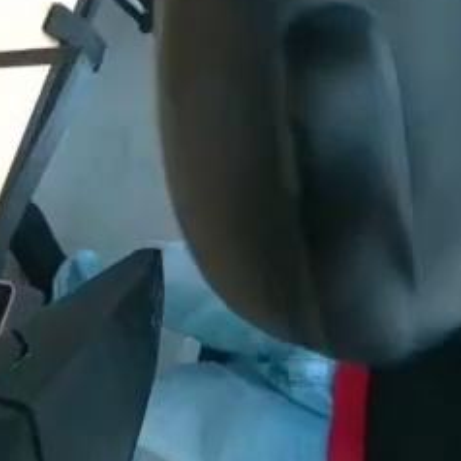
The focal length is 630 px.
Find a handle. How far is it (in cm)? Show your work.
Position in the image: (345, 165)
Endpoints: (334, 5), (360, 281)
Size in the image = √((360 − 334)² + (281 − 5)²) = 277 px
Real size ≈ 5.7 cm
Distance from the camera = focal length × real size / size in the image = 630 × 5.7 / 277 = 13.0 cm
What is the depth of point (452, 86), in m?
0.13
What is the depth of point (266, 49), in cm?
12.9
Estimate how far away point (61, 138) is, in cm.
48.2
